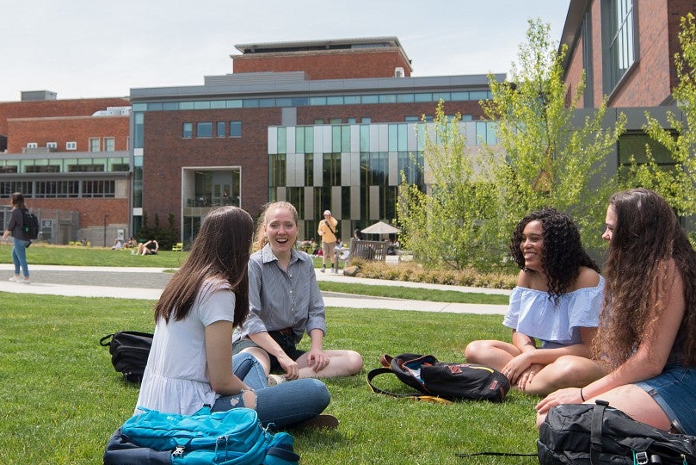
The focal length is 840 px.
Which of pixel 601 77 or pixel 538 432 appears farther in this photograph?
pixel 601 77

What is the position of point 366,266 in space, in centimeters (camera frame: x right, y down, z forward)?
(49, 95, 2412)

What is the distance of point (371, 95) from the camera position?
57.4 m

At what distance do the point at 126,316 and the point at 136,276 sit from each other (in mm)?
10780

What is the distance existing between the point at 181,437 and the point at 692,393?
2.47m

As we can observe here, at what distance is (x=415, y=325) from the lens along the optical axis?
420 inches

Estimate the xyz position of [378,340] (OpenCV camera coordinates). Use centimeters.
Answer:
(30, 112, 892)

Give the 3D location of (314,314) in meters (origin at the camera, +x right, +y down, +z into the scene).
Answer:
(-0.24, 0.58, 6.03)

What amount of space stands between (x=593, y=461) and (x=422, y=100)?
2135 inches

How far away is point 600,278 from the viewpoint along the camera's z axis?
611 centimetres

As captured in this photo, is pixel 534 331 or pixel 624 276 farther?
pixel 534 331

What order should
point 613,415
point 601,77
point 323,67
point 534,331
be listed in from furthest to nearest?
point 323,67
point 601,77
point 534,331
point 613,415

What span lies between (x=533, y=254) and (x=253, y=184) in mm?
49874

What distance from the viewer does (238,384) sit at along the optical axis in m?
4.26

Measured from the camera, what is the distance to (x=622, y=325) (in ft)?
14.8

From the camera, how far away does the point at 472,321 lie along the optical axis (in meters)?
11.3

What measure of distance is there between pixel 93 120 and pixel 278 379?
69.7 m

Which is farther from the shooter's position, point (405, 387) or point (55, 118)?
point (55, 118)

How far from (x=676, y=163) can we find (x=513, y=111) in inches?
150

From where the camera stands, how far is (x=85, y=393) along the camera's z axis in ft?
18.9

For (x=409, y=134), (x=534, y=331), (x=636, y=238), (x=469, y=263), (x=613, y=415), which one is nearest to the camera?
(x=613, y=415)

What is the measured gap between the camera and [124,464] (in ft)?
12.5

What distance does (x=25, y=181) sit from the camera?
66810 mm
